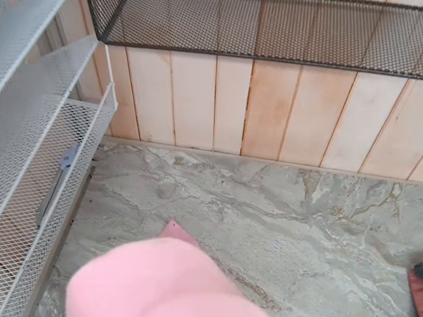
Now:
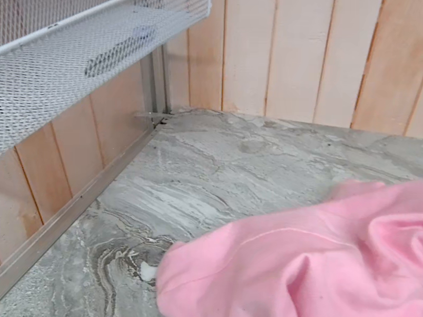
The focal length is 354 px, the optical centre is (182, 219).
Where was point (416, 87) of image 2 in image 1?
[282, 128]
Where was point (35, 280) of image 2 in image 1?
out of view
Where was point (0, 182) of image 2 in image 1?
out of view
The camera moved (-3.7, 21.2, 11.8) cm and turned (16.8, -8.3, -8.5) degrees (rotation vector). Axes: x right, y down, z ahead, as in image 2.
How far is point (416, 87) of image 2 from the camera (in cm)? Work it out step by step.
Same point in image 1: (282, 128)
Lens distortion: small, but non-square pixels can throw off triangulation
Depth by eye ~ 43.1 cm
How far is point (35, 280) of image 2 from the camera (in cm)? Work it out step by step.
Same point in image 1: out of view, so can't triangulate
Depth by eye ~ 30.4 cm
